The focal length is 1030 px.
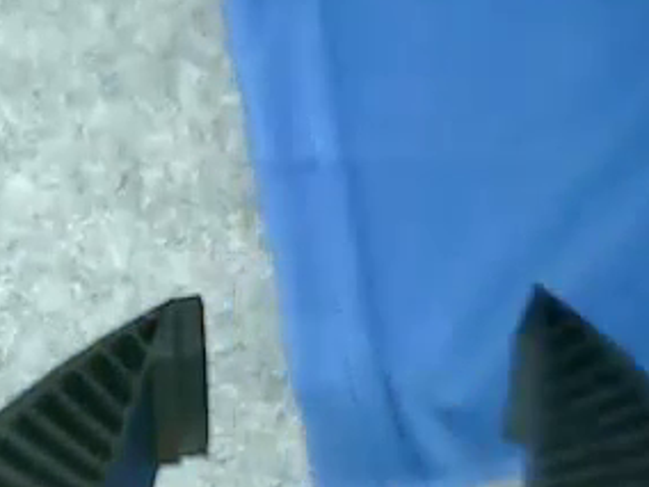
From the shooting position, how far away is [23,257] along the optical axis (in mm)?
205

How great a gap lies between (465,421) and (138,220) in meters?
0.08

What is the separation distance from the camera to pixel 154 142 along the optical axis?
7.73 inches

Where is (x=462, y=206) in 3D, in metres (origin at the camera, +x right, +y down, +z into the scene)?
(0.027, -0.007, 0.202)

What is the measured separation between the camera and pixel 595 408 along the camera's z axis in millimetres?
107

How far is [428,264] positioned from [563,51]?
48 millimetres

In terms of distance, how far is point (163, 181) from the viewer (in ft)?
0.66

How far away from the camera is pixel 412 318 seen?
0.690ft

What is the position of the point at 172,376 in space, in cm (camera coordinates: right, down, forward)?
(-1.7, 1.5, 11.9)

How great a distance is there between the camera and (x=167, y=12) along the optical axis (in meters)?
0.19

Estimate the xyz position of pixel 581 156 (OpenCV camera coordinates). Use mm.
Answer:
(49, -17, 199)

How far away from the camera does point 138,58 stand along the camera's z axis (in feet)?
0.62

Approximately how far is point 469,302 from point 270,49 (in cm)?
6.5

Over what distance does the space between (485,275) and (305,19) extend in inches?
2.45

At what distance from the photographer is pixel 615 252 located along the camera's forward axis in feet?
0.68

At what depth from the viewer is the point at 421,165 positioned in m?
0.20

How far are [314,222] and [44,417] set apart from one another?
0.10m

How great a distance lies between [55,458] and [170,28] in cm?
10.6
